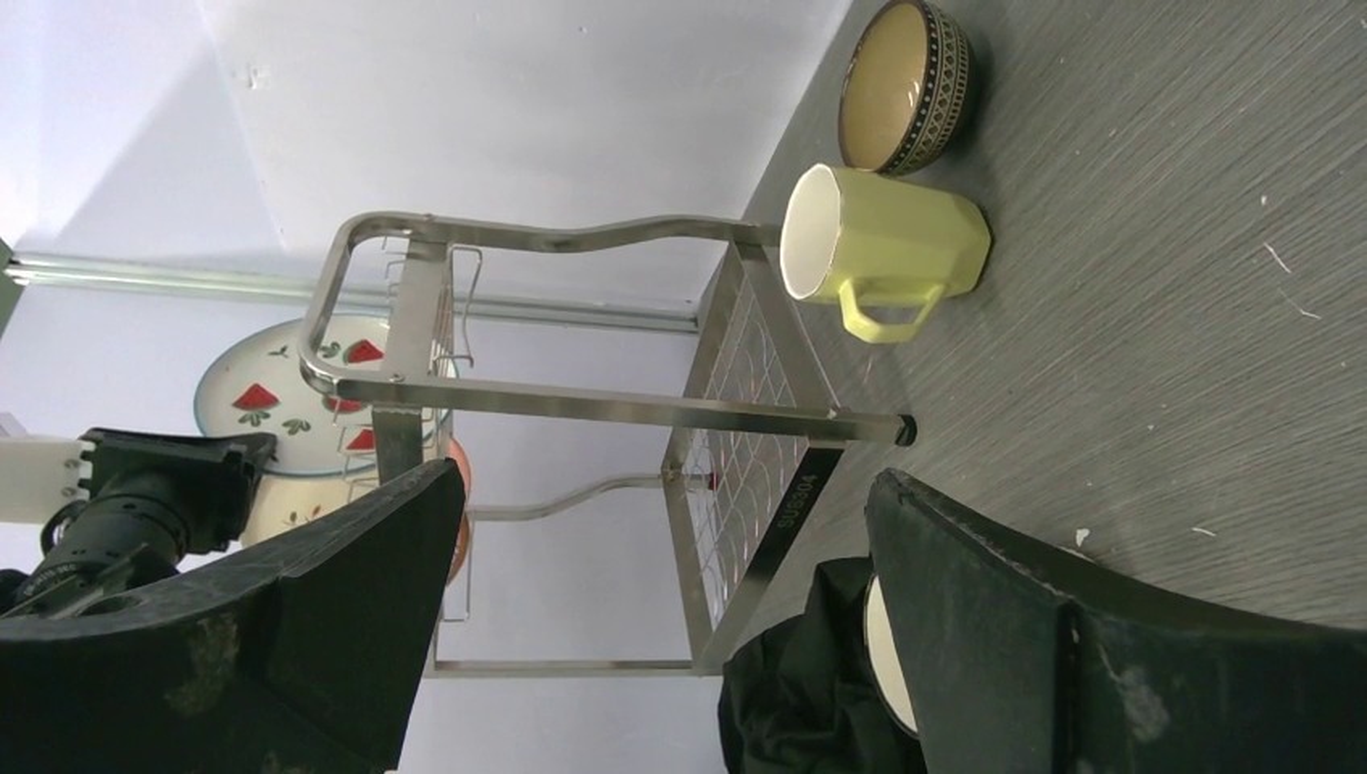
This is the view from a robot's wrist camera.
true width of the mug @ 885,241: 12.5 centimetres.
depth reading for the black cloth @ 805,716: 51.5 centimetres.
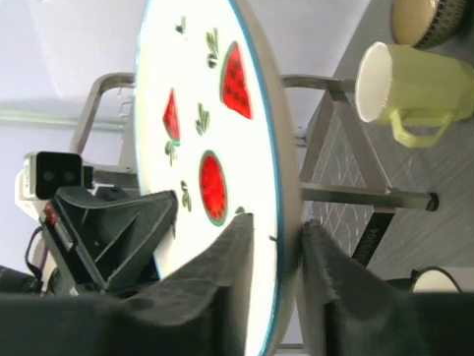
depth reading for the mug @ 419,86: 40.7 centimetres.
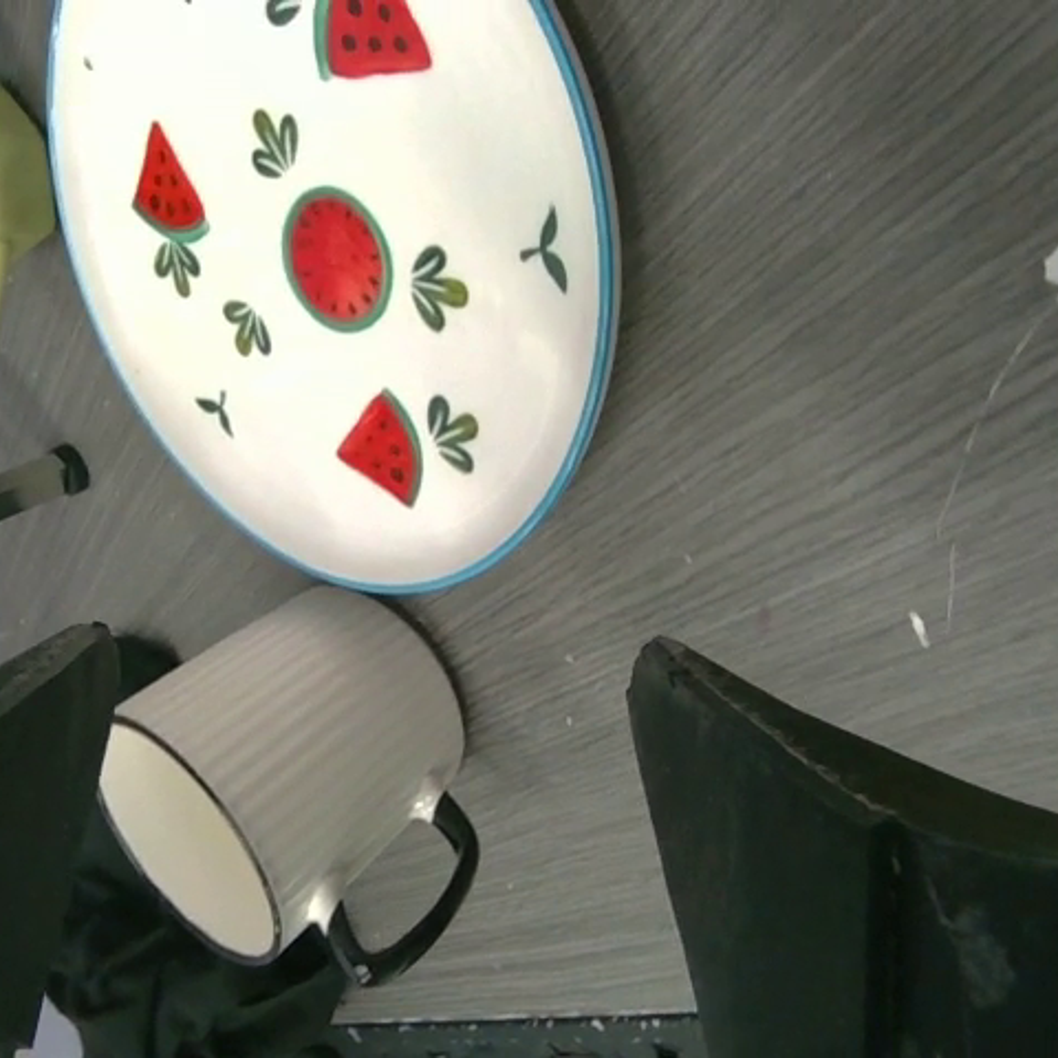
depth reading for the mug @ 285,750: 26.9 centimetres.
